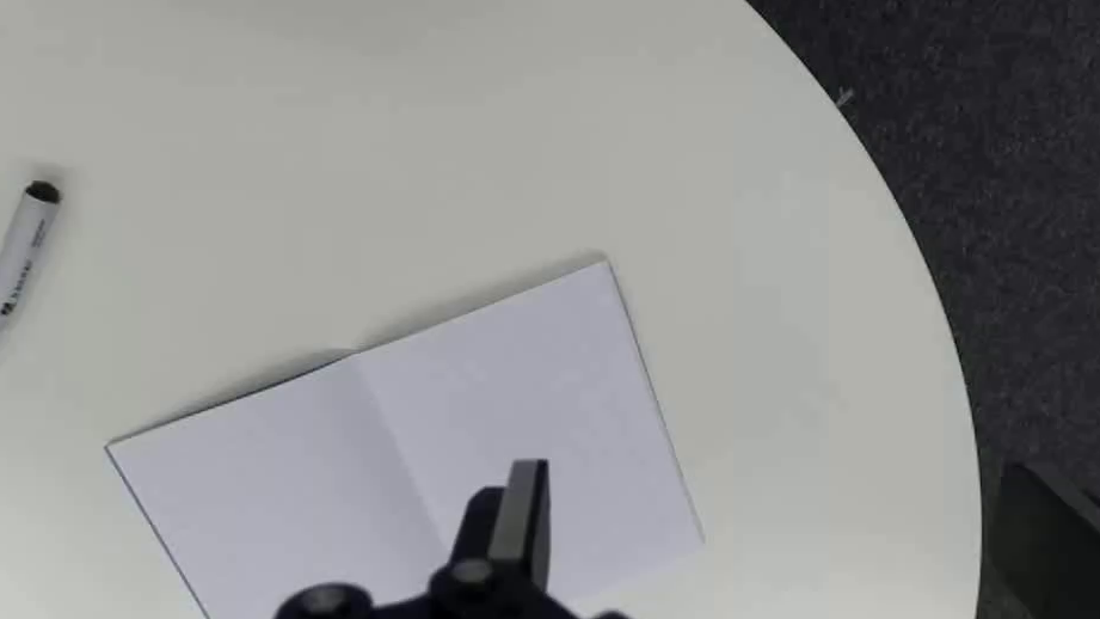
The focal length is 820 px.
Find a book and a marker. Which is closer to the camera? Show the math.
Book: pixel (380, 439), depth ≈ 55.2 cm
Marker: pixel (17, 270), depth ≈ 48.3 cm
Depths: 48.3 < 55.2
Answer: marker
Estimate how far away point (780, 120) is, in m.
0.523
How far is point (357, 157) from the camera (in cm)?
49.9
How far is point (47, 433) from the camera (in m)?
0.526
